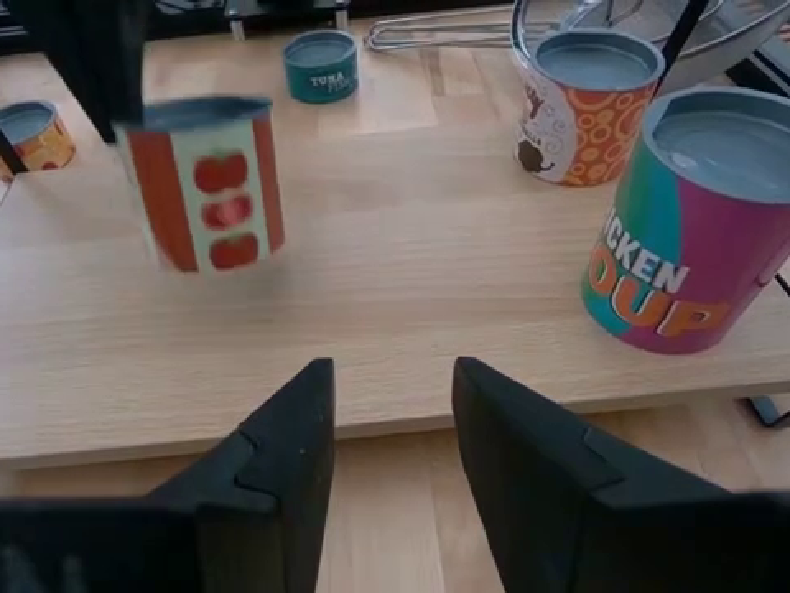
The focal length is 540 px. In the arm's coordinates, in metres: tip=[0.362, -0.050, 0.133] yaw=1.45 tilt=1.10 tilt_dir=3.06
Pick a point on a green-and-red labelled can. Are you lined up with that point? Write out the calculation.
Green-and-red labelled can: at (744, 163)
Going straight down, the gripper lands at: (406, 551)
Gap right in the picture ≈ 0.124 m
Gap up in the picture ≈ 0.098 m
Picture right, in the arm's axes = (cos(yaw), sin(yaw)) = (cos(1.45), sin(1.45)) = (0.121, 0.993)
Picture up, in the arm's axes = (-sin(yaw), cos(yaw)) = (-0.993, 0.121)
Move = gap right × picture right + gap up × picture up = 0.124 × (0.121, 0.993) + 0.098 × (-0.993, 0.121) = (-0.082, 0.135) m
New position = tip + move = (0.362, -0.050) + (-0.082, 0.135) = (0.280, 0.085) m
Distance to move = √((-0.082)² + 0.135²) = 0.158 m
Lined up (within 0.02 m)? 0.158 ≥ 0.02, so no
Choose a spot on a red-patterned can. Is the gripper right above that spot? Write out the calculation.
Red-patterned can: at (199, 147)
Going straight down, the gripper lands at: (406, 551)
Gap right in the picture ≈ -0.068 m
Gap up in the picture ≈ 0.113 m
Picture right, in the arm's axes = (cos(yaw), sin(yaw)) = (cos(1.45), sin(1.45)) = (0.121, 0.993)
Picture up, in the arm's axes = (-sin(yaw), cos(yaw)) = (-0.993, 0.121)
Move = gap right × picture right + gap up × picture up = -0.068 × (0.121, 0.993) + 0.113 × (-0.993, 0.121) = (-0.120, -0.054) m
New position = tip + move = (0.362, -0.050) + (-0.120, -0.054) = (0.242, -0.104) m
Distance to move = √((-0.120)² + (-0.054)²) = 0.132 m
Lined up (within 0.02 m)? 0.132 ≥ 0.02, so no
